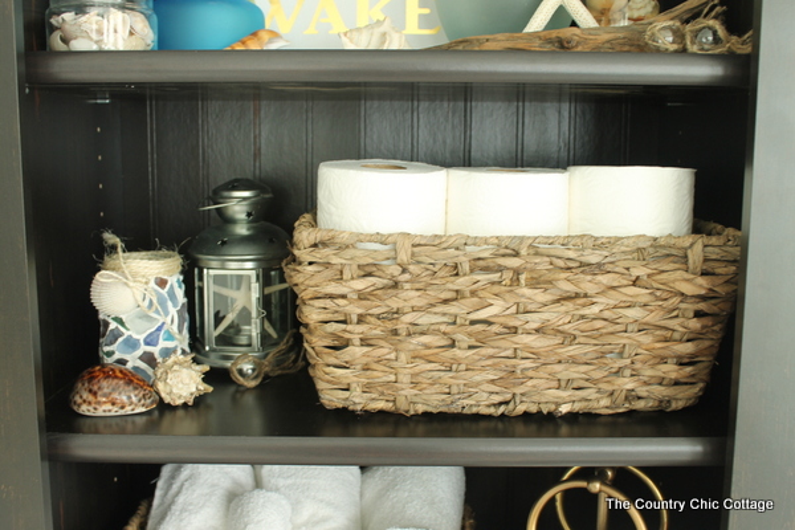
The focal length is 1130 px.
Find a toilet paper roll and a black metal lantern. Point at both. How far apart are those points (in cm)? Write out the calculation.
Toilet paper roll: at (382, 196), depth ≈ 99.3 cm
Black metal lantern: at (240, 278), depth ≈ 113.7 cm
Offset across the image ≈ 16.3 cm
Depth offset = 113.7 - 99.3 = 14.4 cm
Total distance = √(offset across the image² + depth offset²) = √(16.3² + 14.4²) = 21.7 cm
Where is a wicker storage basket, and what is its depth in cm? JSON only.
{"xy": [512, 321], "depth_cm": 97.9}
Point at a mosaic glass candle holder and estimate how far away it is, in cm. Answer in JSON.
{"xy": [141, 309], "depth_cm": 108.8}
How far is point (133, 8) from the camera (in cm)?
99.9
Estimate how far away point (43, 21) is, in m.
0.975
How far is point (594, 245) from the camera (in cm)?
96.9
